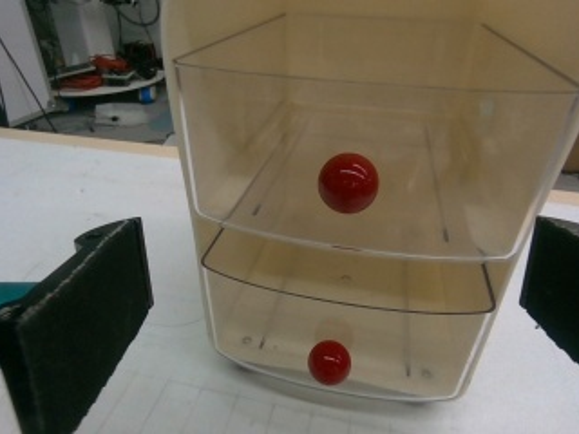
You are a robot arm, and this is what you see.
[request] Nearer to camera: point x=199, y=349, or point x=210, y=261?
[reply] Point x=210, y=261 sits closer.
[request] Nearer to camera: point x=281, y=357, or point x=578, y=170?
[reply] Point x=281, y=357 sits closer.
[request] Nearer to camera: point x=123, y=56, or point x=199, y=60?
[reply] Point x=199, y=60 sits closer.
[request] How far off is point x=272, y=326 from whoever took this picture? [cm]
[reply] It's roughly 18.0 cm from the lens.
